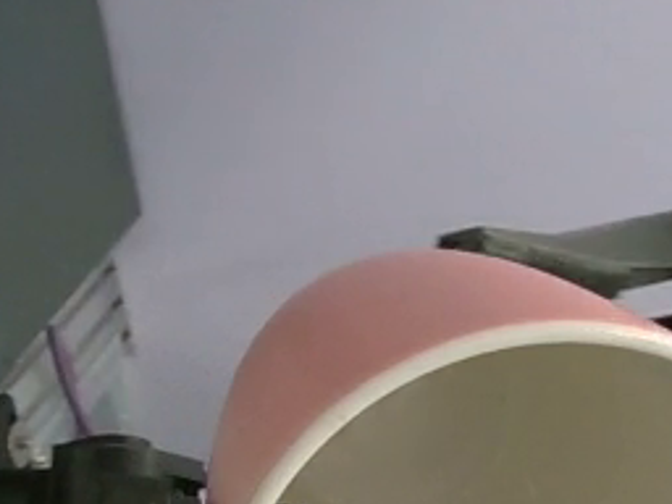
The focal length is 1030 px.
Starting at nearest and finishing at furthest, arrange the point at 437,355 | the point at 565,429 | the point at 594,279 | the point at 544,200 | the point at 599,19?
the point at 437,355
the point at 565,429
the point at 594,279
the point at 599,19
the point at 544,200

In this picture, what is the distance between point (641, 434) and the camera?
160mm

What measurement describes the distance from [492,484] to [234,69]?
0.608 m

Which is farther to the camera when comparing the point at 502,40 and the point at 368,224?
the point at 368,224

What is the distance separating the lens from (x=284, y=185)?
794 mm

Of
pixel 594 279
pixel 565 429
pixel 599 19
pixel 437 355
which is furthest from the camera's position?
pixel 599 19

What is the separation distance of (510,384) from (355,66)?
23.34 inches

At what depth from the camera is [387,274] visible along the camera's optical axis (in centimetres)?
15.8

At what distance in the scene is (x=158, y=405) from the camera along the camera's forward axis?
875mm

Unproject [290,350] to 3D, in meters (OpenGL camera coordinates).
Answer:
(-0.007, -0.015, -0.150)

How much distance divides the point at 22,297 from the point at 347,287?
1.532 ft

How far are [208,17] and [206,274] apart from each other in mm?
197

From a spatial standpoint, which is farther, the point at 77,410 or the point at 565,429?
the point at 77,410

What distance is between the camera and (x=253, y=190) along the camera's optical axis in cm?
79.7

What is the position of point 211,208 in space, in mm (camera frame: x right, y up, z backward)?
(-97, 32, -806)

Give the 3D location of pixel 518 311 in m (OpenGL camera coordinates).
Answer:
(0.022, -0.007, -0.126)

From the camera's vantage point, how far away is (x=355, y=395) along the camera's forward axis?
11.7cm

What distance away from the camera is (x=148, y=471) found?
0.508 m

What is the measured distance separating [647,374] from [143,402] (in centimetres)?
76.2

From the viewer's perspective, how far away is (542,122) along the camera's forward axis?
759 mm

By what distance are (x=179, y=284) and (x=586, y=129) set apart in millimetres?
332

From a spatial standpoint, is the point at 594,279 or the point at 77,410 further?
the point at 77,410

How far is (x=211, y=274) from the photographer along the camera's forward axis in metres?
0.826
